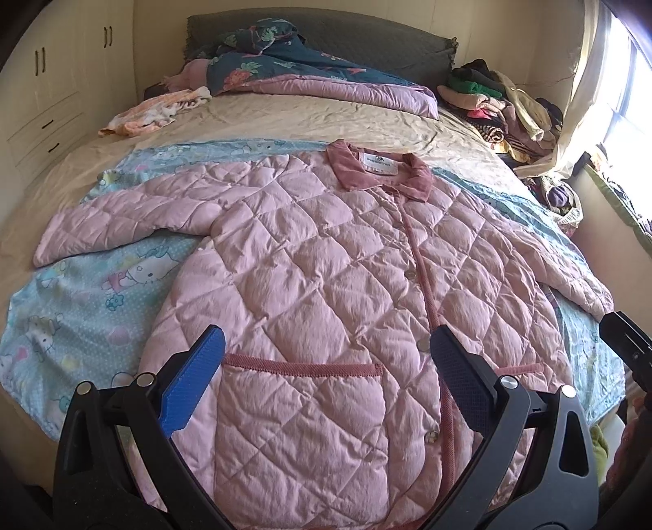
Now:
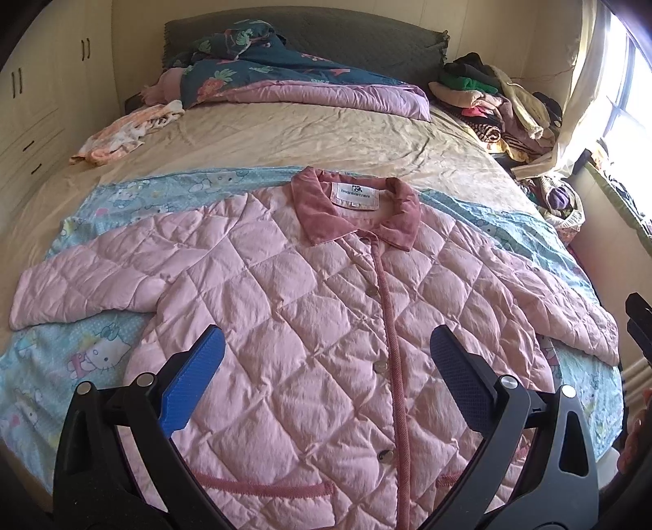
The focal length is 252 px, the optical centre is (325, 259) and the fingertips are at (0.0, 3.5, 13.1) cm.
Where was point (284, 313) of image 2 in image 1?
[329, 232]
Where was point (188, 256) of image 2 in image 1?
[242, 191]
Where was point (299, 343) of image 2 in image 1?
[344, 251]
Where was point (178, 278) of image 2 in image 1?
[235, 205]
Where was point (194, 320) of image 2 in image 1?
[251, 232]
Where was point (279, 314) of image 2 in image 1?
[325, 232]
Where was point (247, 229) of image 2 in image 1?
[292, 176]
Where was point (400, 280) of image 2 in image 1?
[419, 221]
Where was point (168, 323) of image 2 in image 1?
[226, 234]
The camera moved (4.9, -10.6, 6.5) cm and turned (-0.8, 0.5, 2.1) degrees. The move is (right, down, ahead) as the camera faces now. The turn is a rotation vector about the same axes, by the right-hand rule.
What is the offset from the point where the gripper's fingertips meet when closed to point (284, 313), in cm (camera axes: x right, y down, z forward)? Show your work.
Match in image 1: (329, 232)
Lens distortion: small
Corrected for the turn = (329, 232) rotated by (0.8, -0.5, -2.1) degrees = (326, 228)
Parallax in y = 228 - 313 = -85 px
Pixels from centre = 228 - 259 = -31 px
Depth = (focal length * move down - pixels from centre * move ahead) / parallax = (252 * (-10.6) - (-31) * 6.5) / (-85) = (-2671.2 - (-201.5)) / (-85) = -2469.7 / (-85) = 29.1 cm
Right of the camera ≈ -4.9 cm
Down from the camera ≈ 6.5 cm
Offset = (right, down, depth) - fingertips = (-4.9, 6.5, 29.1) - (0.0, 3.5, 13.1) = (-4.9, 3.0, 16.0) cm
Between the fingers? no
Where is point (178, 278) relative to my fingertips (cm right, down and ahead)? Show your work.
Match in image 1: (235, 205)
Lens distortion: too large to triangulate
Estimated depth ≈ 28.3 cm
Right of the camera ≈ -18.9 cm
Down from the camera ≈ 2.5 cm
Offset = (right, down, depth) - fingertips = (-18.9, 2.5, 28.3) - (0.0, 3.5, 13.1) = (-18.9, -1.0, 15.2) cm
Between the fingers? no
